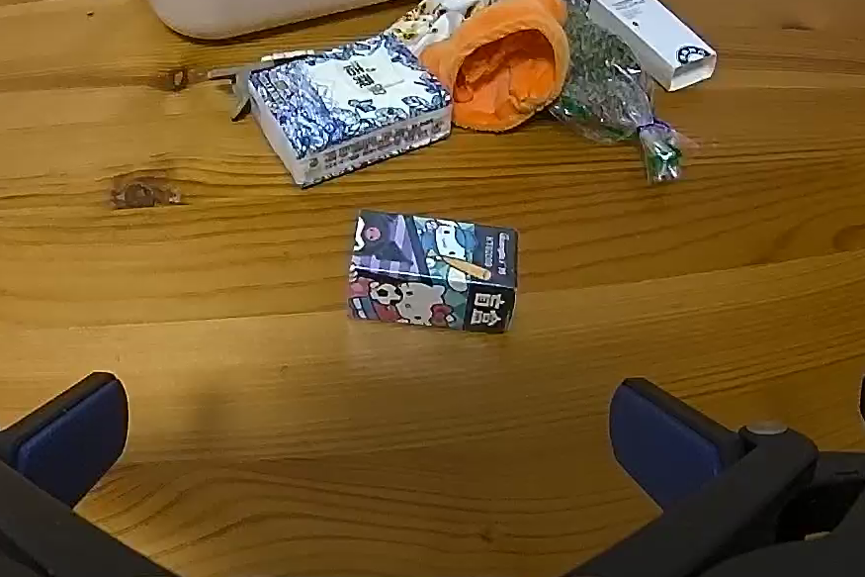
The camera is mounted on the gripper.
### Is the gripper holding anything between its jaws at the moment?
No, the gripper's jaws are open and not holding anything.

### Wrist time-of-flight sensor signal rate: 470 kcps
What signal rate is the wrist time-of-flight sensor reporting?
The wrist time-of-flight sensor is reporting a signal rate of 470 kcps.

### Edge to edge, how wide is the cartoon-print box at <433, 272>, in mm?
34 millimetres.

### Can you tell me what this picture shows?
A small cartoon-print box sits on a wooden table in front of two open gripper jaws, with a blue-and-white patterned package, a fuzzy orange item, a clear plastic bag and a white box behind it.

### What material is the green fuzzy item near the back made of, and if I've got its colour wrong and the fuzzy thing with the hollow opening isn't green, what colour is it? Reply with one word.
Orange

